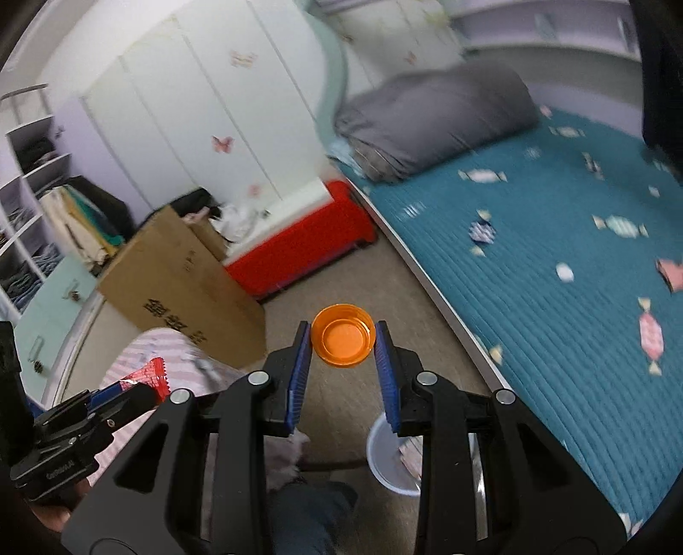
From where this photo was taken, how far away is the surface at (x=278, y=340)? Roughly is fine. about 126 centimetres
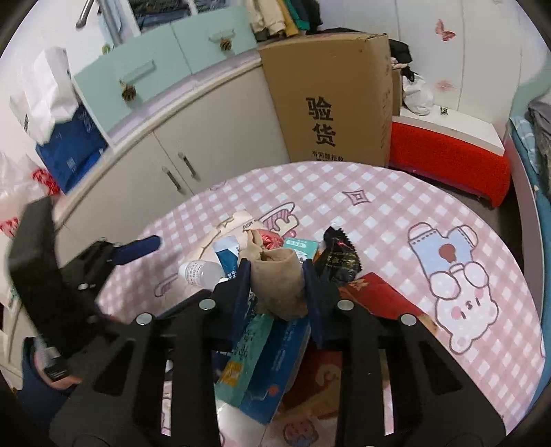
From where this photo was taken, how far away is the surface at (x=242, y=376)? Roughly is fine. about 10 centimetres
